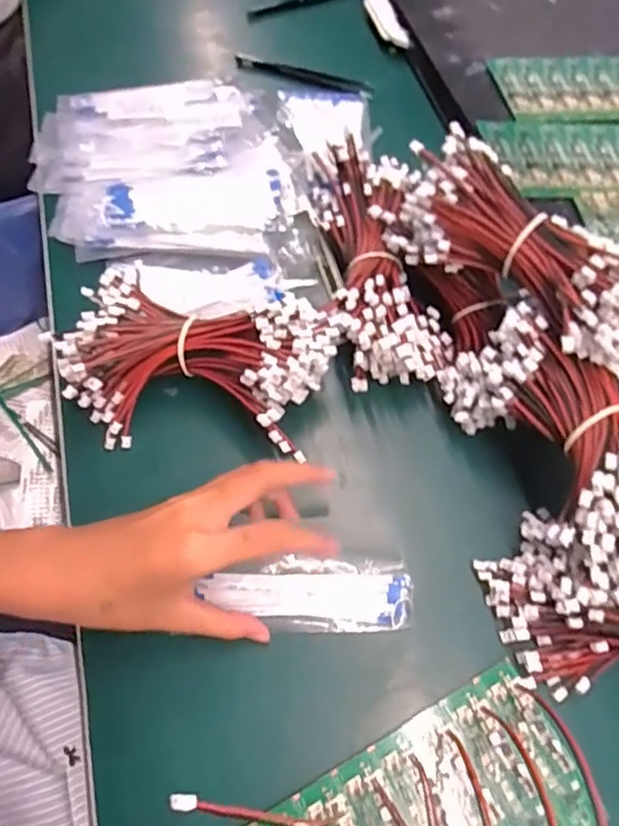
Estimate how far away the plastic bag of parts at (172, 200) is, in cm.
47.4
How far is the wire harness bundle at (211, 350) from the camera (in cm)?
38.6
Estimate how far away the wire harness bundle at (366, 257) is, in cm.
42.4
